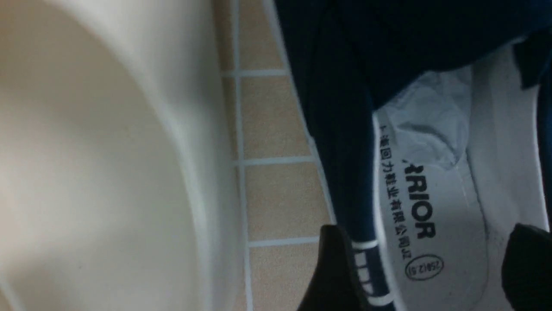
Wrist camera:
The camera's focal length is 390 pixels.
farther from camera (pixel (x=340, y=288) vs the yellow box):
not in frame
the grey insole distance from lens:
6.7 inches
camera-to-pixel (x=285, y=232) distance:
7.4 inches
